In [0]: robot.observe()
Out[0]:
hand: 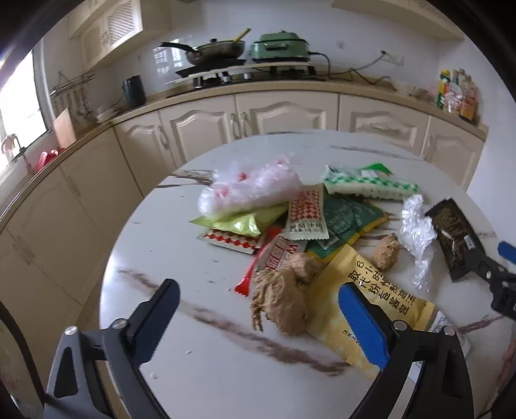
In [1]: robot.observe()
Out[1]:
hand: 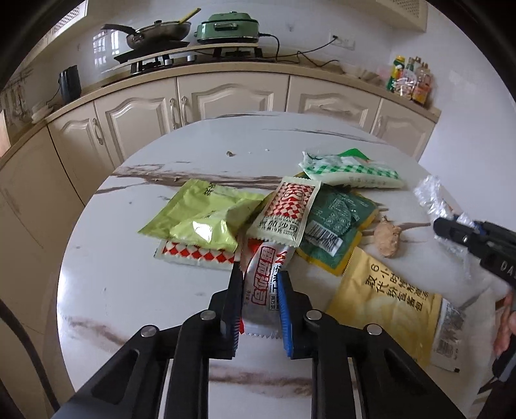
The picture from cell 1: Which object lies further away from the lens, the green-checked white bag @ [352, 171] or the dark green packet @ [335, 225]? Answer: green-checked white bag
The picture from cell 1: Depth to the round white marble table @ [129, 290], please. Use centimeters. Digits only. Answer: 11.7
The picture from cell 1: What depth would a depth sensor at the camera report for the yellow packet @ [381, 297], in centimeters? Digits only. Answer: 11.9
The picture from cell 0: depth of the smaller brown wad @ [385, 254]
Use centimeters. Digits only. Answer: 15.3
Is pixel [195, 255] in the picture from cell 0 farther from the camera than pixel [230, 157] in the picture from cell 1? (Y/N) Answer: N
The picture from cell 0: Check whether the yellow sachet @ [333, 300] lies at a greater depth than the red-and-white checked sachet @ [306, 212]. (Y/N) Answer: N
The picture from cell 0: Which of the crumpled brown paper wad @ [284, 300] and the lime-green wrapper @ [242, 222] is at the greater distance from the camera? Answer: lime-green wrapper
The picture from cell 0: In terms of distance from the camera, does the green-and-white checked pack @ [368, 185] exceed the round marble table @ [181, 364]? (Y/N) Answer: Y
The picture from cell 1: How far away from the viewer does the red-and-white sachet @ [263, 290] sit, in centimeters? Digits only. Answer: 11.4
